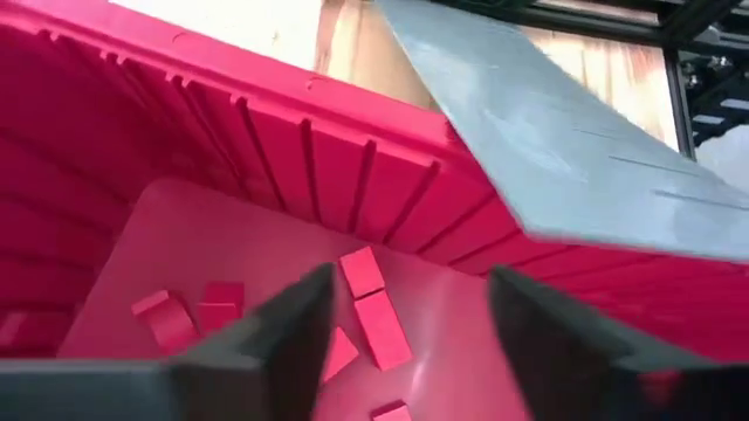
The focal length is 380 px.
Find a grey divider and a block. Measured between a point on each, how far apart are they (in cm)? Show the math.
Grey divider: pixel (593, 185), depth ≈ 16.1 cm
Block: pixel (376, 311), depth ≈ 32.1 cm
Offset in the image plane ≈ 13.3 cm
Depth offset = 32.1 - 16.1 = 16.0 cm
Distance = √(offset in the image plane² + depth offset²) = √(13.3² + 16.0²) = 20.8 cm
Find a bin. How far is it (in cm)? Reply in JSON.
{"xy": [204, 165], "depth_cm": 28.5}
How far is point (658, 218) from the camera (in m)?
0.157
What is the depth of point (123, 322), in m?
0.313
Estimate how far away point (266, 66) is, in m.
0.172
